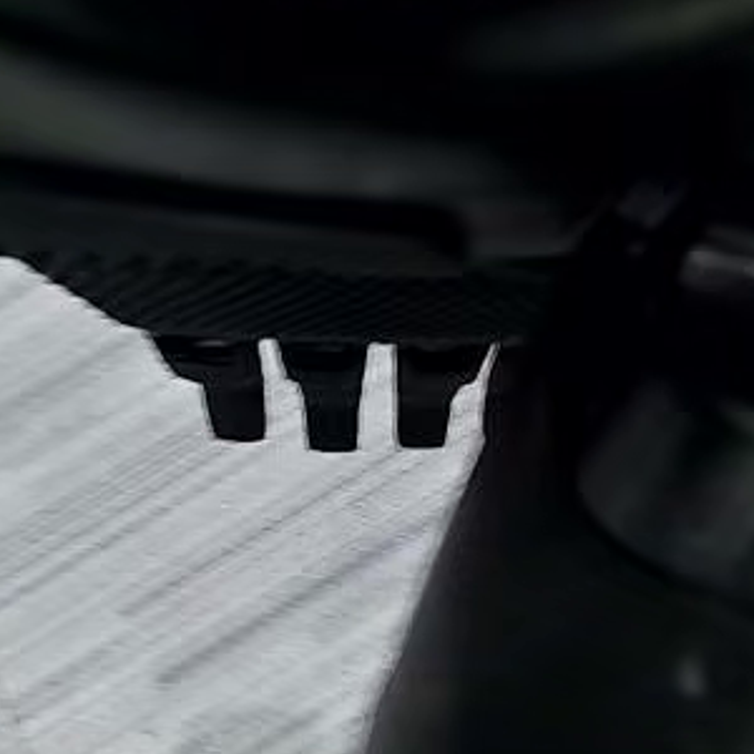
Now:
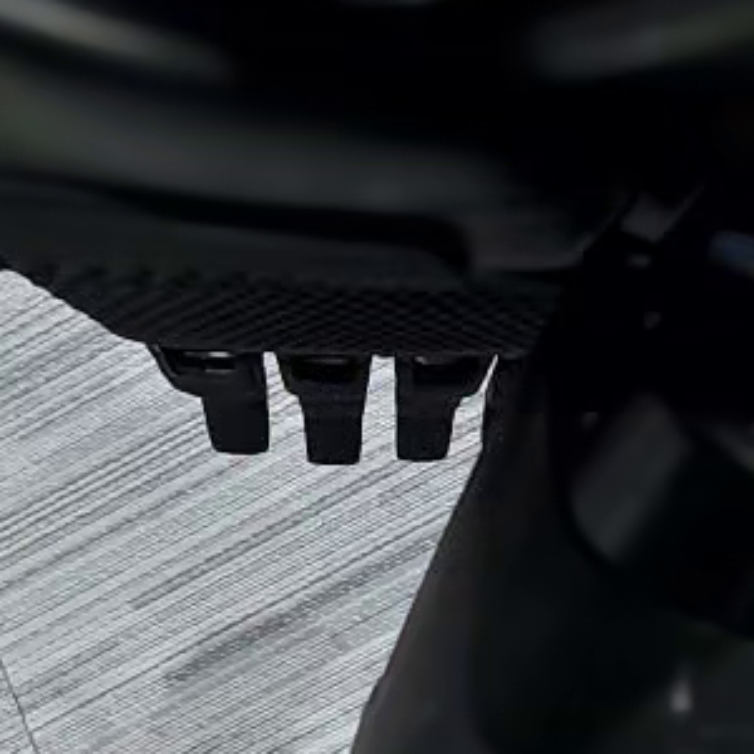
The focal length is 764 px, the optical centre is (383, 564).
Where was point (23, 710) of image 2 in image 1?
[19, 721]
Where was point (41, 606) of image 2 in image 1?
[34, 622]
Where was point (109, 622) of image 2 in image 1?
[100, 632]
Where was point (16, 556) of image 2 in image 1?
[8, 576]
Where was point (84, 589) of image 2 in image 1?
[75, 603]
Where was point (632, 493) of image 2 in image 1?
on the gripper
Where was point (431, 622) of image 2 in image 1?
on the gripper
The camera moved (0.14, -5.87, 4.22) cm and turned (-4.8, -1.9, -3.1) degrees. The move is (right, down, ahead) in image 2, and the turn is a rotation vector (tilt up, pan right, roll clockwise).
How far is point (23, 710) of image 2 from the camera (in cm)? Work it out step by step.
Match in image 1: (19, 721)
Lens distortion: small
Corrected for the turn = (19, 721) rotated by (4.8, 1.9, 3.1) degrees = (48, 635)
Shift in y = 635 - 710 = -75 px
Pixels from centre = 635 - 564 = 71 px
Depth = (focal length * move down - pixels from centre * move ahead) / shift = (764 * (-5.87) - 71 * 4.22) / (-75) = (-4484.68 - 299.62) / (-75) = -4784.3 / (-75) = 63.8 cm
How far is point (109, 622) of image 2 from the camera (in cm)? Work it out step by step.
Match in image 1: (100, 632)
Lens distortion: small
Corrected for the turn = (100, 632) rotated by (4.8, 1.9, 3.1) degrees = (128, 553)
Shift in y = 553 - 622 = -69 px
Pixels from centre = 553 - 564 = -11 px
Depth = (focal length * move down - pixels from centre * move ahead) / shift = (764 * (-5.87) - (-11) * 4.22) / (-69) = (-4484.68 - (-46.42)) / (-69) = -4438.26 / (-69) = 64.3 cm
